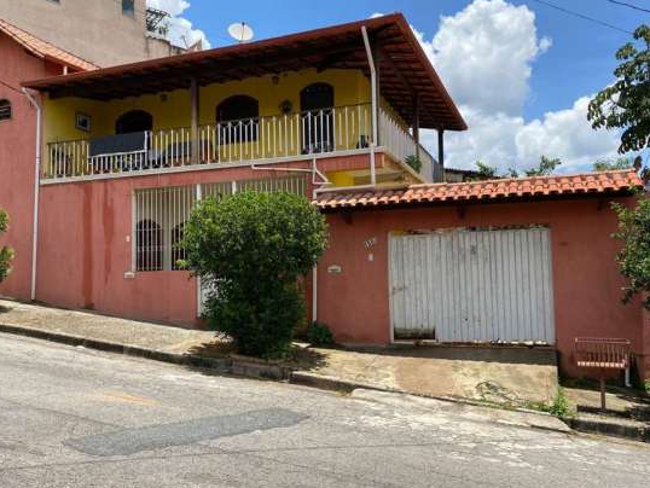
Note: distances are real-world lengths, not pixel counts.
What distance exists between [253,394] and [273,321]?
1.92 meters

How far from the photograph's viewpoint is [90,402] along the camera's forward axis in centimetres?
627

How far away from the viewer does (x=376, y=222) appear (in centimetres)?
1077

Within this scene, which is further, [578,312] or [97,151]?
[97,151]

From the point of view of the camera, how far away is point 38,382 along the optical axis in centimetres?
714

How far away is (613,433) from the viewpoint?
7.02 metres

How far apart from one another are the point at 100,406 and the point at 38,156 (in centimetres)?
982

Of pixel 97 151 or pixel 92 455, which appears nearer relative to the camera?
pixel 92 455

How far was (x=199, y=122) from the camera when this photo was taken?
1474 cm

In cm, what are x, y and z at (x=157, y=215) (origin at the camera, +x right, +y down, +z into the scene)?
(-366, -62, 1295)

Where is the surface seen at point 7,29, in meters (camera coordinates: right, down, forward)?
(-7.84, -5.30, 14.73)

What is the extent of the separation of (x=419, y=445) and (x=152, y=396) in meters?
3.15

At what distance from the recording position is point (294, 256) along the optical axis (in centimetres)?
918

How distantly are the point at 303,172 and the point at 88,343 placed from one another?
504 cm

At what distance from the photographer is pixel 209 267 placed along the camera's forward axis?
9156 mm

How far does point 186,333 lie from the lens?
11.2m

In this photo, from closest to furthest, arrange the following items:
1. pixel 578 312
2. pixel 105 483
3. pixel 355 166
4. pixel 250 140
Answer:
pixel 105 483 < pixel 578 312 < pixel 355 166 < pixel 250 140

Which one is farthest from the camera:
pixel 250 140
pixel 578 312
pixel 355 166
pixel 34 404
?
pixel 250 140

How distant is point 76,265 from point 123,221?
1626 mm

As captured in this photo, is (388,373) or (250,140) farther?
(250,140)

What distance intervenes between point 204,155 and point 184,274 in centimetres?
281

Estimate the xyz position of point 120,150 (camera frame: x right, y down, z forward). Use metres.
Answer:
(-4.66, -2.13, 13.50)

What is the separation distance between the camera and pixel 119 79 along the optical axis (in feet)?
43.8
